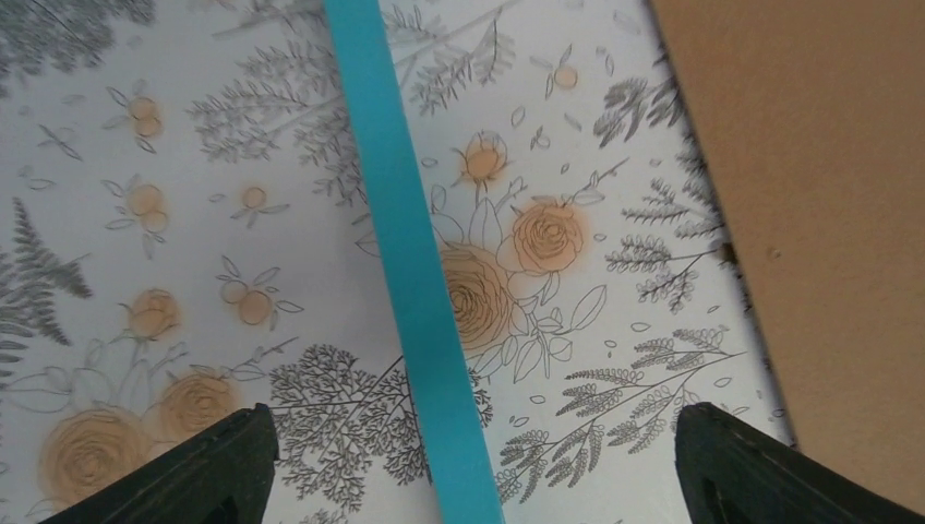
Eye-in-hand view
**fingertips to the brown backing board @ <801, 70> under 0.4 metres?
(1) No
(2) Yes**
2

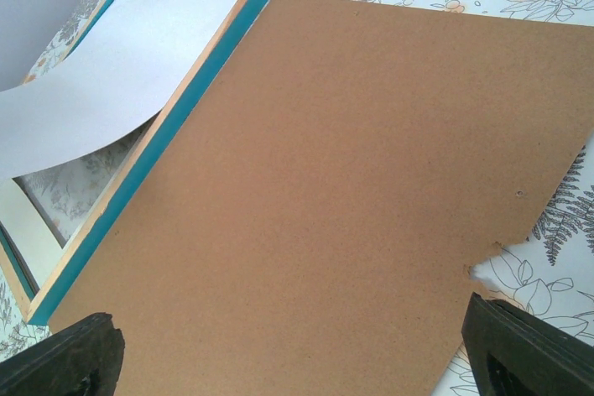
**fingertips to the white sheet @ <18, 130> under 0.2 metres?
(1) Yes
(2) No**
2

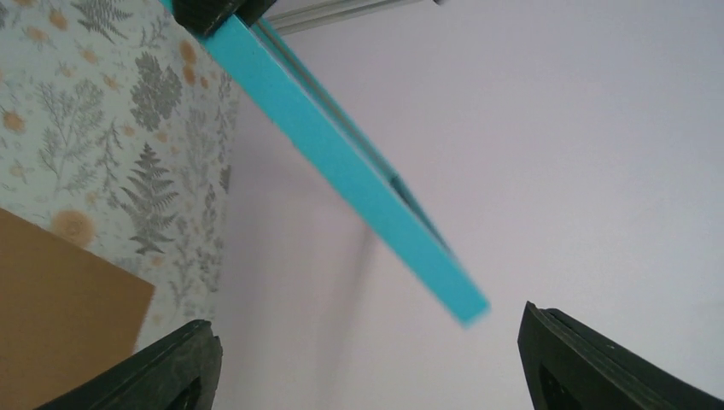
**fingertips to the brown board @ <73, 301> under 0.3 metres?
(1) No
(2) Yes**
1

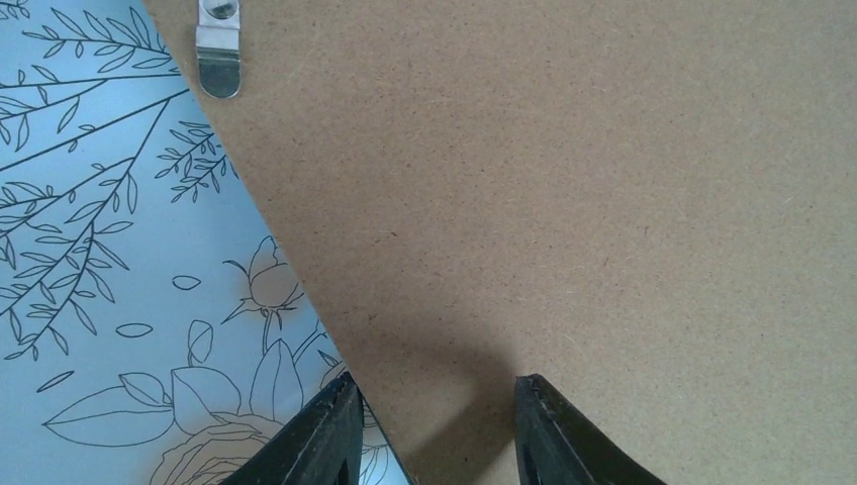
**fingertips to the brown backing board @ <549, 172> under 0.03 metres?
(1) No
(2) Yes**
1

